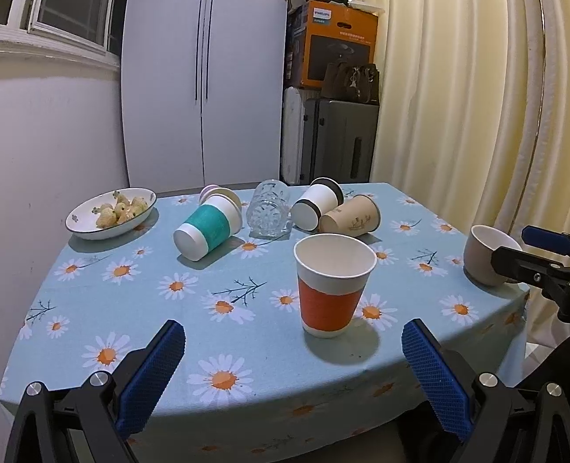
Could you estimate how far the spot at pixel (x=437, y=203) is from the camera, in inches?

About 43.7 inches.

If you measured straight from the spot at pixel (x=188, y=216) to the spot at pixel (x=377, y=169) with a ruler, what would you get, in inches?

It's about 43.8 inches.

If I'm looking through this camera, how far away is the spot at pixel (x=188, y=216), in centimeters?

It's 51.1 centimeters away.

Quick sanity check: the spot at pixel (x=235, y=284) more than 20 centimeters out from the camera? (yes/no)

Yes.

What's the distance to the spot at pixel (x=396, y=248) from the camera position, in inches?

Close to 17.0 inches.

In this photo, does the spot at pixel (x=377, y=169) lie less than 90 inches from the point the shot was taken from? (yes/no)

Yes.

